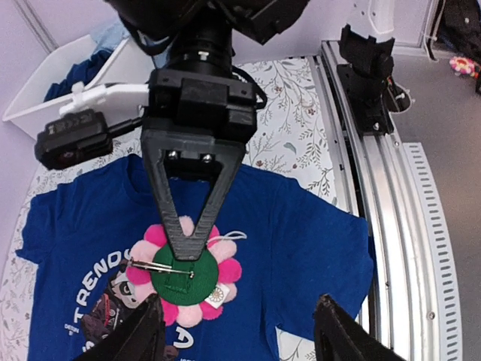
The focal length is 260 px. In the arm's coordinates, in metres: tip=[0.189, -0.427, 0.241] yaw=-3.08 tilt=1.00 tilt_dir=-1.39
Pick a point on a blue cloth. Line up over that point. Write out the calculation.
Blue cloth: at (304, 251)
Where the gripper would land: (270, 315)
Gap right in the image ≈ 0.046 m
Gap up in the image ≈ 0.081 m
Image right, in the arm's axes = (cos(yaw), sin(yaw)) = (cos(-3.08), sin(-3.08)) = (-0.998, -0.062)
Image up, in the arm's axes = (-sin(yaw), cos(yaw)) = (0.062, -0.998)
Move = gap right · image right + gap up · image up = 0.046 · (-0.998, -0.062) + 0.081 · (0.062, -0.998) = (-0.041, -0.084) m
Goal = tip + move = (0.189, -0.427) + (-0.041, -0.084) = (0.148, -0.511) m
Length of the move = √((-0.041)² + (-0.084)²) = 0.093 m
Lined up already (within 0.02 m)? 0.093 ≥ 0.02, so no
